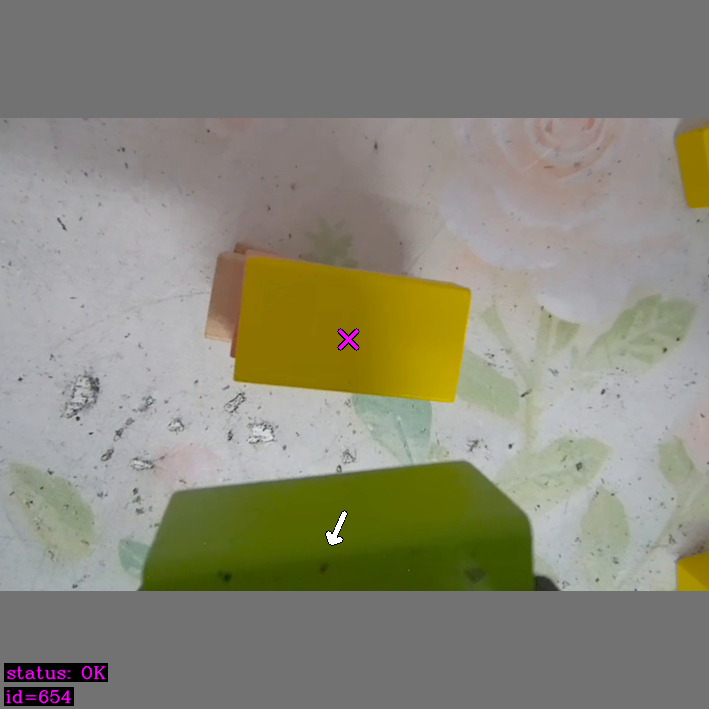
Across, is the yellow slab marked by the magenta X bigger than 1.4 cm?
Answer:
Yes
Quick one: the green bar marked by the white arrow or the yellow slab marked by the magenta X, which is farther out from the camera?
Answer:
The yellow slab
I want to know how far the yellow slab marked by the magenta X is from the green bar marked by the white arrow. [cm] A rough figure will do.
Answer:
6 cm
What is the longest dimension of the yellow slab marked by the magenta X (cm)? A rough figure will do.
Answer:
6 cm
